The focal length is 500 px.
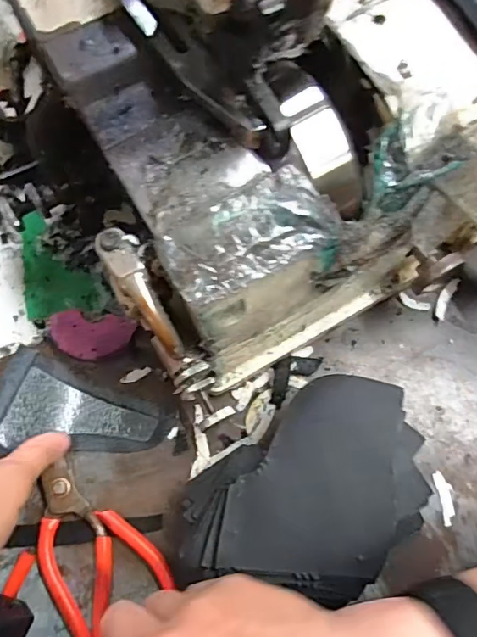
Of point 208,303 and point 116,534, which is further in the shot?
point 116,534

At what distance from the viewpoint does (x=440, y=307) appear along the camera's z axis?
14.00 inches

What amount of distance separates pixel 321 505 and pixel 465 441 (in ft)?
0.411

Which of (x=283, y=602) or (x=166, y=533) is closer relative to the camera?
(x=283, y=602)

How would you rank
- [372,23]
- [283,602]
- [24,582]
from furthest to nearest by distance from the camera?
[24,582] → [372,23] → [283,602]

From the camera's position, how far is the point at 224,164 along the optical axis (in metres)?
0.230

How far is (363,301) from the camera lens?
339mm

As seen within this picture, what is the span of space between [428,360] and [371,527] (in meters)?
0.133

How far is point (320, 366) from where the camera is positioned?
344 millimetres

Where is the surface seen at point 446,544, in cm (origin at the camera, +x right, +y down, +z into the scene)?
(13.5, 14.6, 30.7)

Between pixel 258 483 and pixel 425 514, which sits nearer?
pixel 258 483

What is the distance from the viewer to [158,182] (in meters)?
0.225

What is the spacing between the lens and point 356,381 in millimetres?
291

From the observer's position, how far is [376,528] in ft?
0.863

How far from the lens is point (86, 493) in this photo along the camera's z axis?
0.316 m

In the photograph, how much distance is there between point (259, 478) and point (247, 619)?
9.4 cm

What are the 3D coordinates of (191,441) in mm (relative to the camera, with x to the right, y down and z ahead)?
(-31, 83, 327)

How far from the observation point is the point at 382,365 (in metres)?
0.344

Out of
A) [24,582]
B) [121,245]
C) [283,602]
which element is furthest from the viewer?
[24,582]

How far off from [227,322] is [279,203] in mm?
63

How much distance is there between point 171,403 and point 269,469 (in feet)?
0.308

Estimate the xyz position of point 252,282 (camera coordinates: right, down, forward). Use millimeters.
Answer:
(7, -16, 238)

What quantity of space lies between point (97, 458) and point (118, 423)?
0.086ft
